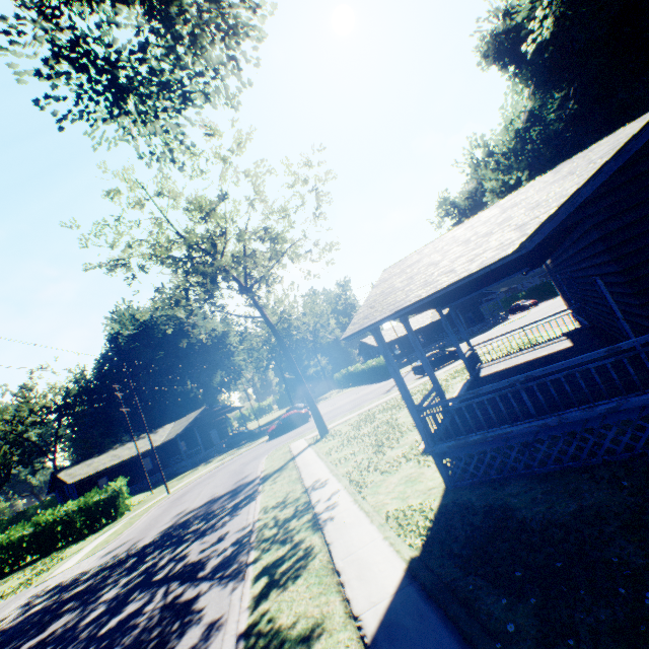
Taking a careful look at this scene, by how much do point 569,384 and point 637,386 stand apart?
1813mm

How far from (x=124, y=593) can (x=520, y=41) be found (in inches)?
1282

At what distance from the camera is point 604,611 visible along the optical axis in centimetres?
377

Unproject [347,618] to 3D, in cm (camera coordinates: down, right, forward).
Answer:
(475, 37, 525)

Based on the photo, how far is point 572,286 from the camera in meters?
13.3

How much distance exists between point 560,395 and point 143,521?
2458cm

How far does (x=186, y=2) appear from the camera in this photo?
55.7 feet

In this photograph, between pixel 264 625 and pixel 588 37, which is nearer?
pixel 264 625

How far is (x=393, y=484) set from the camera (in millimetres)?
9734

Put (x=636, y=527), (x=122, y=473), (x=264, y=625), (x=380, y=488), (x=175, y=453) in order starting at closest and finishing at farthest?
(x=636, y=527)
(x=264, y=625)
(x=380, y=488)
(x=122, y=473)
(x=175, y=453)

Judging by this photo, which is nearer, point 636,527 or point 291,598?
point 636,527

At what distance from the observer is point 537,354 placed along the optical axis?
13328 millimetres

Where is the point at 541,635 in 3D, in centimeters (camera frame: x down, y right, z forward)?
(366, 255, 382)

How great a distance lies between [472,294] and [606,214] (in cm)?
1126

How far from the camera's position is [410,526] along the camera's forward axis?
23.0ft

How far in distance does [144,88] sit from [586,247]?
18.7 m

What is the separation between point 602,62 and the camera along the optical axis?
15609 mm

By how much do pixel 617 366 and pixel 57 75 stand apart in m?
20.6

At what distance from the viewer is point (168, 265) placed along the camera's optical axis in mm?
23016

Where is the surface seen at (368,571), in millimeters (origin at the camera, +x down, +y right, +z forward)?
(4693, 838, 6168)

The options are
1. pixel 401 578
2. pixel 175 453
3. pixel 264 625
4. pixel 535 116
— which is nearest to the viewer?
pixel 401 578

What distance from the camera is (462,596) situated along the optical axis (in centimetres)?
482

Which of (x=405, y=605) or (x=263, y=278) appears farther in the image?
(x=263, y=278)
